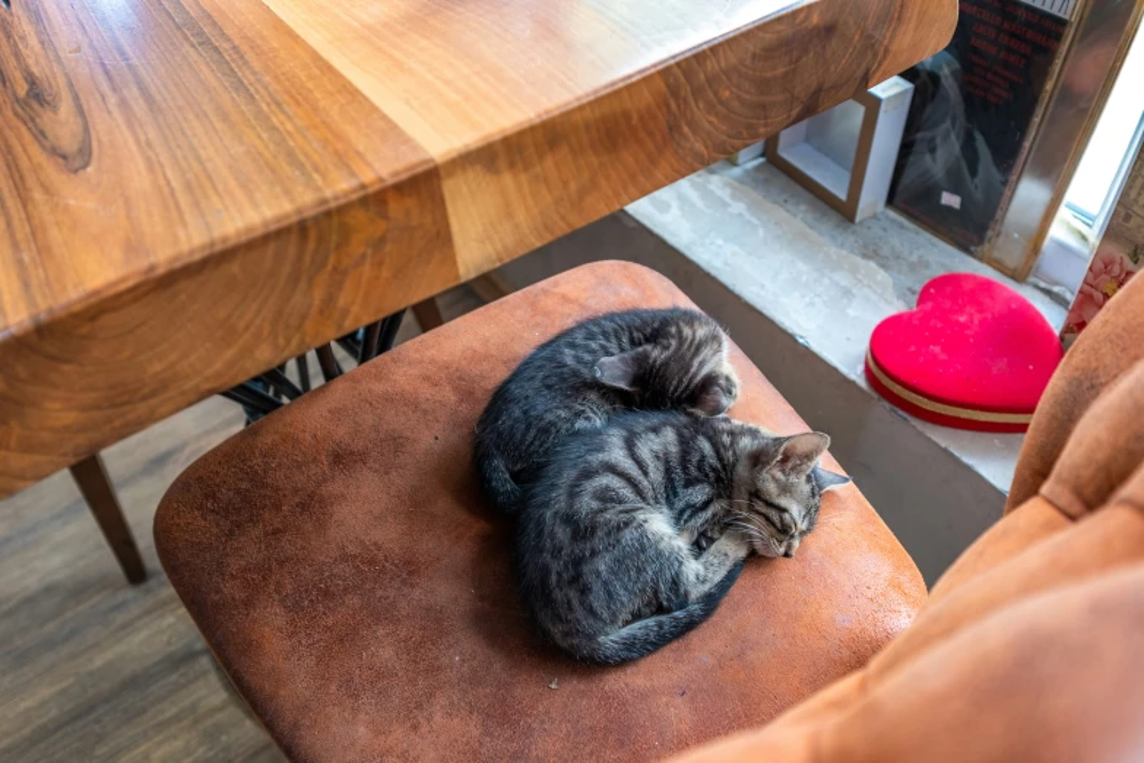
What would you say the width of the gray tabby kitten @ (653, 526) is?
0.143 m
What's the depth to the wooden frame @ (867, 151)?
1.254 m
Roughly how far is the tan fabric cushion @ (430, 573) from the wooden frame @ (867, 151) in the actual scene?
0.654 m
